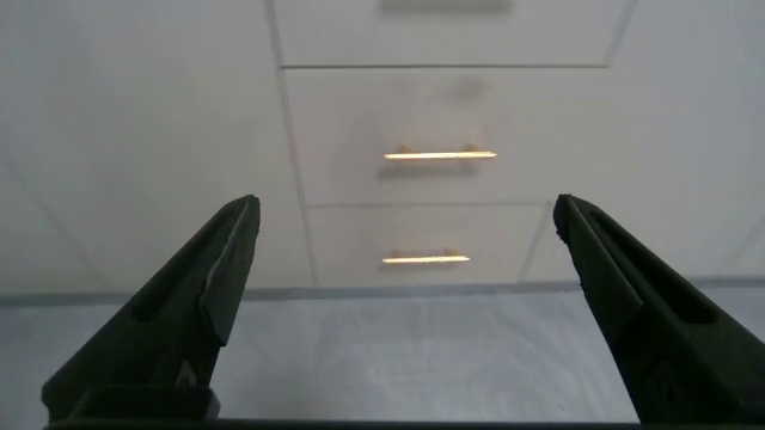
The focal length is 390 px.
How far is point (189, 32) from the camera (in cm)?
42.9
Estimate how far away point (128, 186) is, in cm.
57.2
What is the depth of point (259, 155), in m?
0.547
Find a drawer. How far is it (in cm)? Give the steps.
Position in the image: (336, 31)
Endpoints: (280, 33), (619, 33)
Apparent span = 619 - 280 = 339 px
Physical span ≈ 39.4 cm
Depth = focal length × physical span / apparent span = 390 × 39.4 / 339 = 45.3 cm
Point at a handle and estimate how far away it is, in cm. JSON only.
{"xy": [404, 155], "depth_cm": 55.1}
